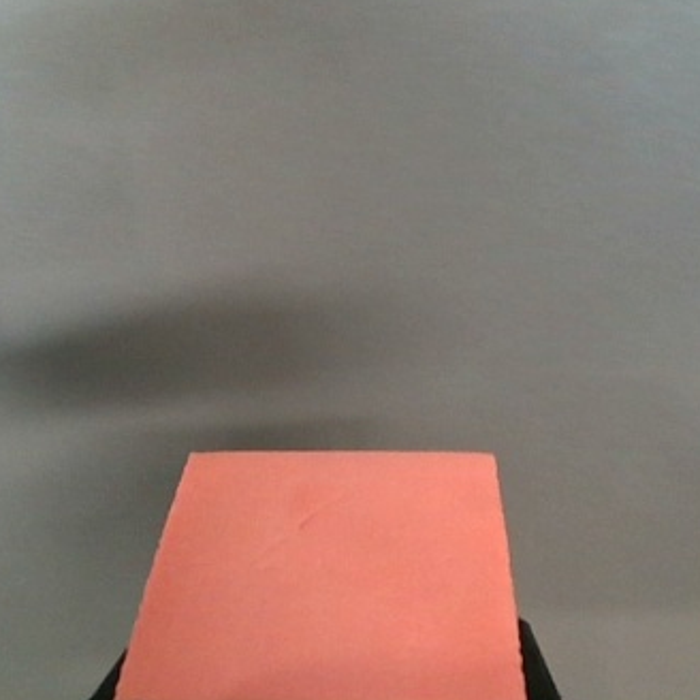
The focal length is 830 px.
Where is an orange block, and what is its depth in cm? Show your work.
Position in the image: (323, 688)
Endpoints: (129, 656), (519, 656)
Size in the image = 519 - 129 = 390 px
Actual size ≈ 6.1 cm
Depth = focal length · actual size / size in the image = 830 · 6.1 / 390 = 13.0 cm
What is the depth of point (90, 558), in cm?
28.7
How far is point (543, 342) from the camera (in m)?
0.256
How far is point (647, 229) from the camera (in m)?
0.245
